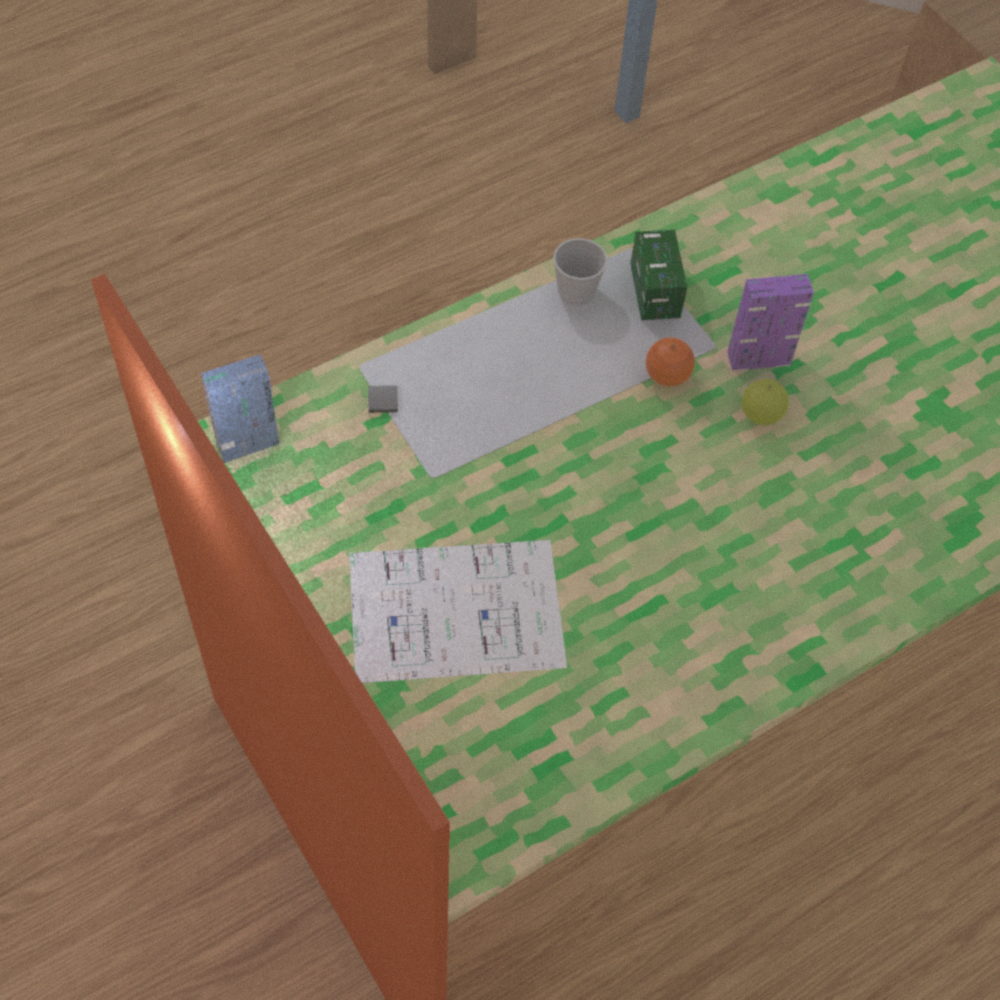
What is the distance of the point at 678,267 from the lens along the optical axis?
2.439 meters

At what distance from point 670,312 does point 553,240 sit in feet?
4.549

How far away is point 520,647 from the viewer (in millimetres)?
2159

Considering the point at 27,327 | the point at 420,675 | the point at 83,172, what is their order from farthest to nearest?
the point at 83,172 > the point at 27,327 > the point at 420,675

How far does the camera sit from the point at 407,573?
2.216 meters

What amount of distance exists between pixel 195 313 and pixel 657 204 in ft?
3.925

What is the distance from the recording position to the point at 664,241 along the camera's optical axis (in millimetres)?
2468

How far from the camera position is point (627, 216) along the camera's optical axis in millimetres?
3857

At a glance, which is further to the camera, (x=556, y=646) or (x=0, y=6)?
(x=0, y=6)

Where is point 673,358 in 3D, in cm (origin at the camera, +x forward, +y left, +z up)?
(235.5, -26.9, 21.9)

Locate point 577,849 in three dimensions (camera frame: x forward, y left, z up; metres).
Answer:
(2.969, -0.151, -0.682)

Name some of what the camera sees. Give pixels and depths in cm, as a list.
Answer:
- cup (579, 270): 250.8 cm

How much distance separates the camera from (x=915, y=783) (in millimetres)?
3068

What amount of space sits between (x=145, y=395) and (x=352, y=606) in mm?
420

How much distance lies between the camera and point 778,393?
2.333 meters

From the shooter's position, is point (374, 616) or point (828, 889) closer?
point (374, 616)

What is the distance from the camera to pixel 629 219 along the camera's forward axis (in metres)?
3.852

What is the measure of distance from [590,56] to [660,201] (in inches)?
21.80
